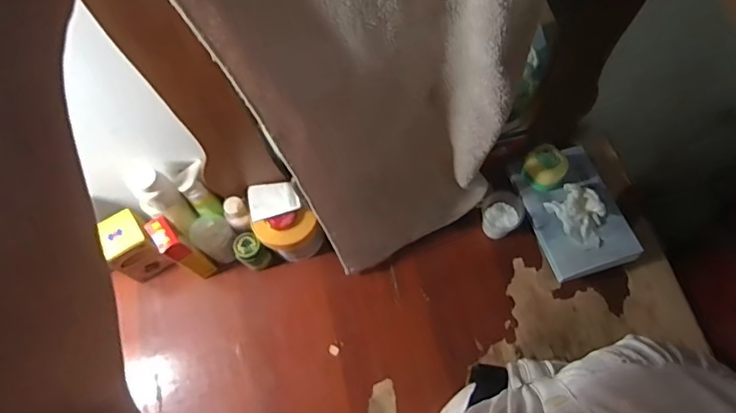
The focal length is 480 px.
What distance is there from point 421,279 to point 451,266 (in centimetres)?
5.3

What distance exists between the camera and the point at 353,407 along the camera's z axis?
700 mm

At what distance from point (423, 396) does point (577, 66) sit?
523 mm

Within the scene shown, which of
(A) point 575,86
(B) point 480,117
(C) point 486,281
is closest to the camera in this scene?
(B) point 480,117

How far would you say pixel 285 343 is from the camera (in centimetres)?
74.6

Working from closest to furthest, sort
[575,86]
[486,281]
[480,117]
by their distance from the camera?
[480,117]
[575,86]
[486,281]

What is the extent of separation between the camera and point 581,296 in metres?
0.732

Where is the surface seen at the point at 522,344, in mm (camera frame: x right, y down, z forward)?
(234, 207, 711)

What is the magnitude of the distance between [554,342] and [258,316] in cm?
44.6

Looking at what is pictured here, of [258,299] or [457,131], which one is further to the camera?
[258,299]

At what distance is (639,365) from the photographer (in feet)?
0.959

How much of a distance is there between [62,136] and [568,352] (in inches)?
26.35

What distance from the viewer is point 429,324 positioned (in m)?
0.734

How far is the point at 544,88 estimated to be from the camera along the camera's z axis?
2.410ft

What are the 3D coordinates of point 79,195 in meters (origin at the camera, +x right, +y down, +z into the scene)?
(-0.153, -0.007, 0.286)

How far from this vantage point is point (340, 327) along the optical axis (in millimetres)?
742

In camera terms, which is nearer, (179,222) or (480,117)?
(480,117)

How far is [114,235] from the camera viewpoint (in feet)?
2.320

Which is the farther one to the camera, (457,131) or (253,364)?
(253,364)

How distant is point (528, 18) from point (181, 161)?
0.504m

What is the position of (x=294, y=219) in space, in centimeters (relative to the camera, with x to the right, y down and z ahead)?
(-10.0, 1.8, 70.6)

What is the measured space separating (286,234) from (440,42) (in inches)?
14.25

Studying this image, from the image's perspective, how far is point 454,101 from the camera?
55.5cm
